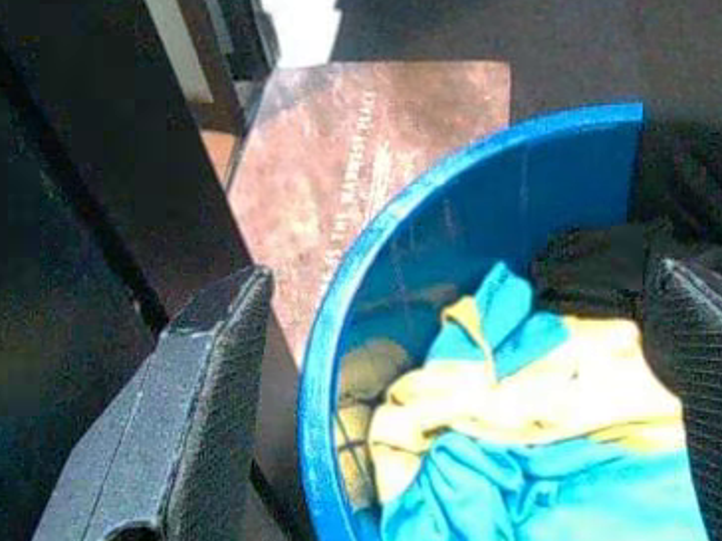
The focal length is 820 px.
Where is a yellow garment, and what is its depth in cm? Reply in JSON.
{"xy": [592, 387], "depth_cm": 40.5}
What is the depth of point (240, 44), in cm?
124.9
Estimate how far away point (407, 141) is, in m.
1.155
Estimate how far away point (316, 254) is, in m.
1.042
